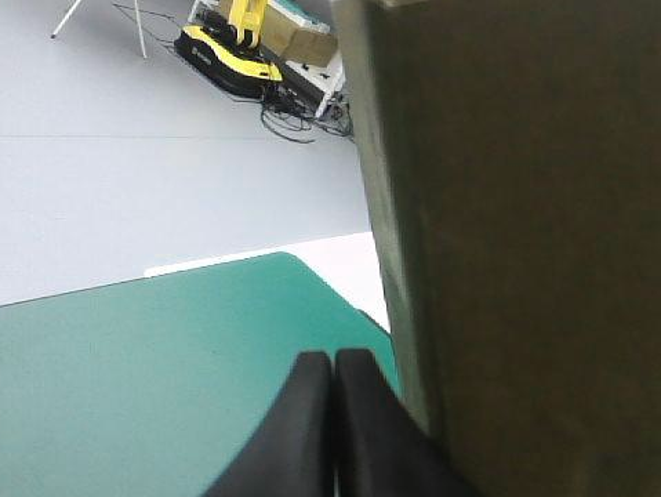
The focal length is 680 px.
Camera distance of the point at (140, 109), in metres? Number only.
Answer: 3.807
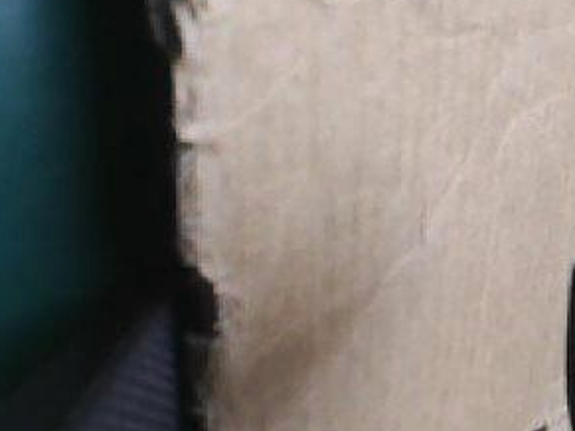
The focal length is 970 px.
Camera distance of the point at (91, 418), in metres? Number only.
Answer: 0.091
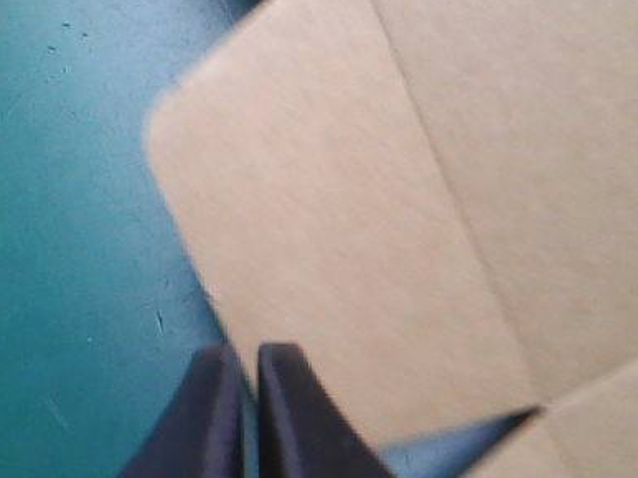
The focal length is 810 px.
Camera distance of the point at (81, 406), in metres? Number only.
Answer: 0.328
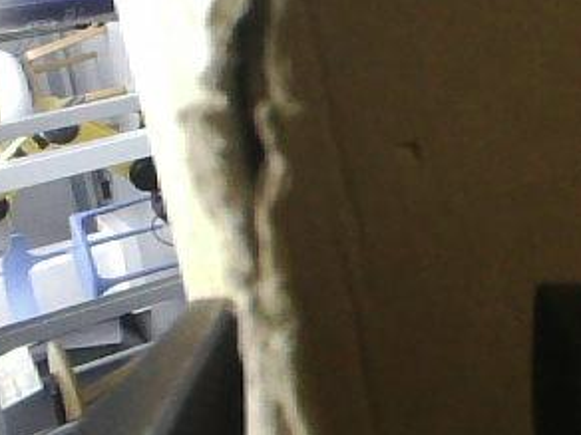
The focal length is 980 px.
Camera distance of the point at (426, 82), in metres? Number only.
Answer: 0.127
